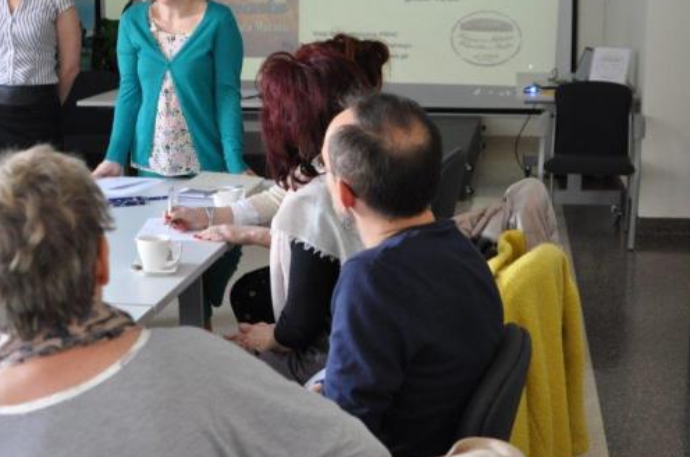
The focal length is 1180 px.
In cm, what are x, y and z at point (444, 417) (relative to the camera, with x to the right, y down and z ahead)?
(16, 31, 195)

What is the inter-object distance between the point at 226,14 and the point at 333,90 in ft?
5.17

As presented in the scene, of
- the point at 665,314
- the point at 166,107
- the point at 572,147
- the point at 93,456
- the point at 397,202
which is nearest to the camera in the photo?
the point at 93,456

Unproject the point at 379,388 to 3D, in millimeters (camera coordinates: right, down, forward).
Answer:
(54, 255, 1881)

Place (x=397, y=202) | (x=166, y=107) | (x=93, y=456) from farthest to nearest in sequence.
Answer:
(x=166, y=107) → (x=397, y=202) → (x=93, y=456)

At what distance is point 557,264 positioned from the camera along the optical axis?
248 cm

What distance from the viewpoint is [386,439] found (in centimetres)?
198

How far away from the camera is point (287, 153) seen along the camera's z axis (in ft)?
9.26

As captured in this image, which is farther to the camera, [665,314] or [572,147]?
[572,147]

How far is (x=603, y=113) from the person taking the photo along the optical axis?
6.89 meters

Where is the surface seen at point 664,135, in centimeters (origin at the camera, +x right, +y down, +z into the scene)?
(182, -53, 679)

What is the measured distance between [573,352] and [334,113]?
2.56ft

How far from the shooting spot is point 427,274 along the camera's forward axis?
6.33 feet

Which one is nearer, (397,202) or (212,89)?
(397,202)

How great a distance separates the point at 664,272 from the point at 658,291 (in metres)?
0.38

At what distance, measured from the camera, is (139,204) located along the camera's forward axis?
12.3 feet

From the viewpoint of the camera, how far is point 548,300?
8.03ft

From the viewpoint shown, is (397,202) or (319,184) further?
(319,184)

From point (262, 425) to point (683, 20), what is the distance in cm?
577

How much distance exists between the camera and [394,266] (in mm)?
1915

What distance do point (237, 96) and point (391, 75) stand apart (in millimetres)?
4962

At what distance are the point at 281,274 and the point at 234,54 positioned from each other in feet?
5.83

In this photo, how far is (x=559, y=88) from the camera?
275 inches
